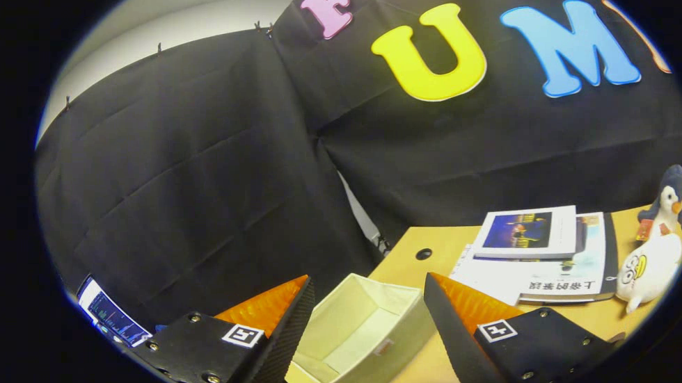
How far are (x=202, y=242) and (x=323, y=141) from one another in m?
0.74

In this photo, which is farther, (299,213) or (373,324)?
(299,213)

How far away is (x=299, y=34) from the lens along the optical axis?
0.81m

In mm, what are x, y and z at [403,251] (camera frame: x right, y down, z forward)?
(211, 239, 735)

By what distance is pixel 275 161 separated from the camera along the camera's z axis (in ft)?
3.07

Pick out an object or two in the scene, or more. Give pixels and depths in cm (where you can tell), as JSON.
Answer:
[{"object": "cream fabric storage box", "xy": [362, 339], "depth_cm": 43.1}, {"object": "grey penguin", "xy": [668, 204]}, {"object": "black cloth wall", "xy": [195, 172], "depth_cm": 76.7}]

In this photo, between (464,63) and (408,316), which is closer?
(408,316)

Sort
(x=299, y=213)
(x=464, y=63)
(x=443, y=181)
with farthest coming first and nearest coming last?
(x=299, y=213)
(x=443, y=181)
(x=464, y=63)

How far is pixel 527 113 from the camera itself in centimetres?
40.1

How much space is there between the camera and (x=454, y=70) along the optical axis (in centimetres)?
48.7

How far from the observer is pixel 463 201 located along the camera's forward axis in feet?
2.26

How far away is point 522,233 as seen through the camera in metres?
0.37

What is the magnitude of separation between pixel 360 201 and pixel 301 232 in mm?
335

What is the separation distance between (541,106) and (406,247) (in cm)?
66.7

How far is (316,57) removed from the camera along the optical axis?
2.693ft

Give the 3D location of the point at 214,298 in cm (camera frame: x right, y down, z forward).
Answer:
(-52.2, 48.6, 71.8)

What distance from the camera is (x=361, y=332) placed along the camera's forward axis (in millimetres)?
455

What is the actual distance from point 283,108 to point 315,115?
6.18 inches
